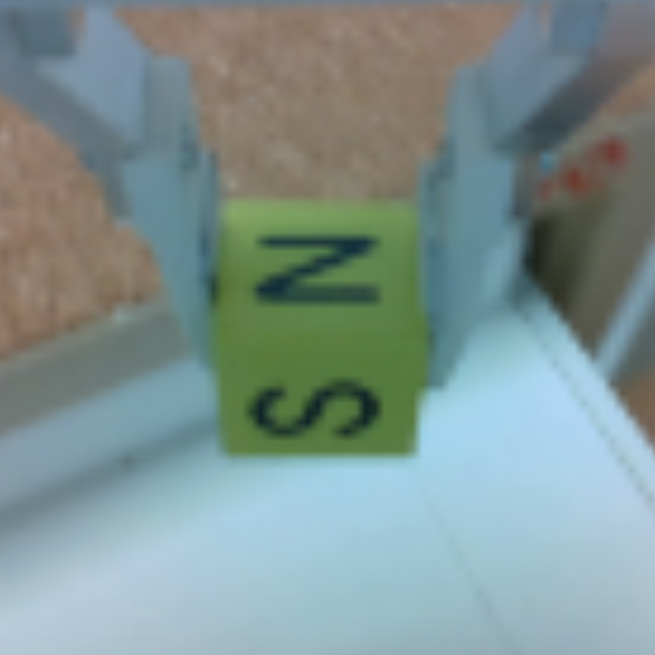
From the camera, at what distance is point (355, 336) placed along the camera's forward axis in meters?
0.19

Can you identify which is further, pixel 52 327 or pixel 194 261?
pixel 52 327

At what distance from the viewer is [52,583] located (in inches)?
14.00

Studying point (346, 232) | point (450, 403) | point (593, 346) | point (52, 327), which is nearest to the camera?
point (346, 232)

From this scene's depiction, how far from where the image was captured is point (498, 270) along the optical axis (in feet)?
1.24

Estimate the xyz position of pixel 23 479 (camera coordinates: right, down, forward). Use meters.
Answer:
(-0.109, 0.055, 0.364)

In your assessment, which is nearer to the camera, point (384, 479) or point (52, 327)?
point (52, 327)

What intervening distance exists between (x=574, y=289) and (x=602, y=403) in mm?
53

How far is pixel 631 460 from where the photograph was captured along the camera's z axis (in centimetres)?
37.9

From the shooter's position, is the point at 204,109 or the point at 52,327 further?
the point at 204,109

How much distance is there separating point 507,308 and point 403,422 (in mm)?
215

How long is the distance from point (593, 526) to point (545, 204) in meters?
0.12

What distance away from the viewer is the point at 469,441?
383mm

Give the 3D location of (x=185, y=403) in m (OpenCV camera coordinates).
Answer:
(-0.053, 0.028, 0.371)

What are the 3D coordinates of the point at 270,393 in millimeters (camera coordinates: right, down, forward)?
(-11, 13, 200)

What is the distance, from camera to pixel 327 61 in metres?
0.33

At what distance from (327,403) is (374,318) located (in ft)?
0.07

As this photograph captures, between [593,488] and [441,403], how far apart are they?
0.07m

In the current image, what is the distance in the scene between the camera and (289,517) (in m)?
0.37

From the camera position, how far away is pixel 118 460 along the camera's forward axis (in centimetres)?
37.7

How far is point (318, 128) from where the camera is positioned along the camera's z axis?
31.5 centimetres

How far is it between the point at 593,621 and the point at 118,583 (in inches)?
6.57

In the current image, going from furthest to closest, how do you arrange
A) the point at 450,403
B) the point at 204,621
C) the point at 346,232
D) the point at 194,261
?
the point at 450,403
the point at 204,621
the point at 346,232
the point at 194,261
